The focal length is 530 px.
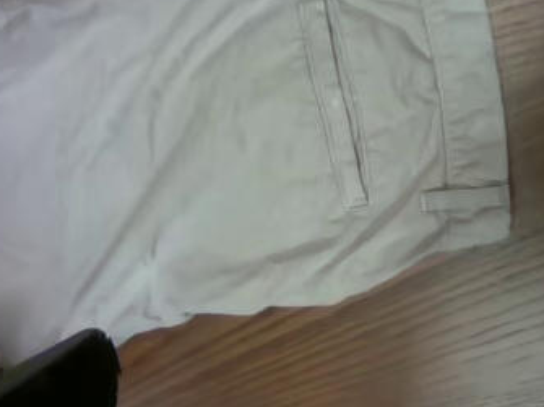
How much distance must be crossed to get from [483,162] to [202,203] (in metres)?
0.210

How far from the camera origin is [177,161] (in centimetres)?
41.7

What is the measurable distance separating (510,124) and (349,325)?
0.189m

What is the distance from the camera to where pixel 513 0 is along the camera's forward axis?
288 mm

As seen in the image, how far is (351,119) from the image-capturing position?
0.351 m

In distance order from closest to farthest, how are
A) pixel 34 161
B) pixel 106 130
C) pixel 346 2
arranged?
pixel 346 2 < pixel 106 130 < pixel 34 161

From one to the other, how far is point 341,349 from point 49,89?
0.309m

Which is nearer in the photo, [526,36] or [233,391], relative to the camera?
[526,36]

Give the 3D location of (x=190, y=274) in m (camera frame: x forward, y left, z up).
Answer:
(0.414, 0.058, -0.053)

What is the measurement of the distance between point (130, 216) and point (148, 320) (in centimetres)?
8.3

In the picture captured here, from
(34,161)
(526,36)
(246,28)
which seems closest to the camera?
(526,36)

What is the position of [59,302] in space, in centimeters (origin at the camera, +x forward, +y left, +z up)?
(50.3, 18.1, -8.5)

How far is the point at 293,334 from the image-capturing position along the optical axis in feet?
1.377

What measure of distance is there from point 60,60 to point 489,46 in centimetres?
32.6

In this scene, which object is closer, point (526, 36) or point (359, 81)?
point (526, 36)

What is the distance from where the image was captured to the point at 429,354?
0.376 meters

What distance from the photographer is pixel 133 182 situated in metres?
0.440

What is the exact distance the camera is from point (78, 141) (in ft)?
1.482

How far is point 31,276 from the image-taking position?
20.21 inches

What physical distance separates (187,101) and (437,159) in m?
0.189

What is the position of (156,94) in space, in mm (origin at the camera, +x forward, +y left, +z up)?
(410, 84, 82)

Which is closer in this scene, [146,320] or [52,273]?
[146,320]

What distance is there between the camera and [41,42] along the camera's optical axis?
1.446ft
